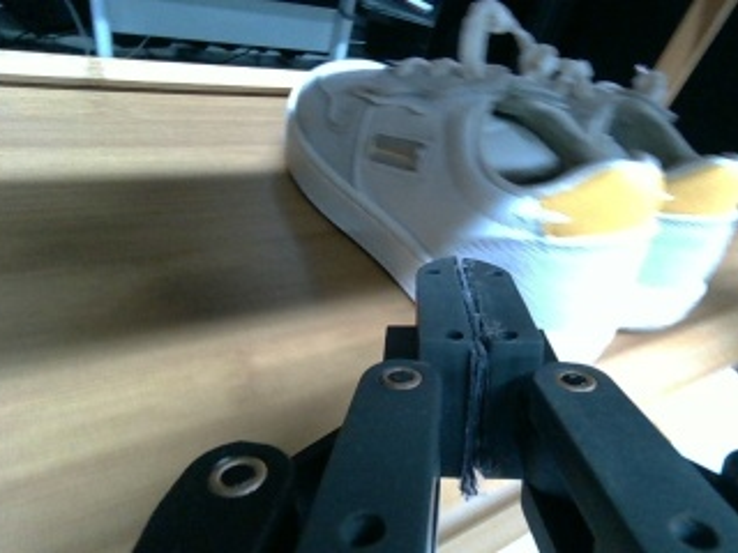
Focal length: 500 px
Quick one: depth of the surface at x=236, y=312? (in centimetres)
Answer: roughly 15 centimetres
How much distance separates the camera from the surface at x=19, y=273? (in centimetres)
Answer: roughly 14 centimetres
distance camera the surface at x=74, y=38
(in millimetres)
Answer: roughly 1611 millimetres
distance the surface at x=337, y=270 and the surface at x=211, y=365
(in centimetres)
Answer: roughly 5 centimetres
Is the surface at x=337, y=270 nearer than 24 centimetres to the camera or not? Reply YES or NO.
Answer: YES
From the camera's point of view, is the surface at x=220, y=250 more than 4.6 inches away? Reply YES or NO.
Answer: YES
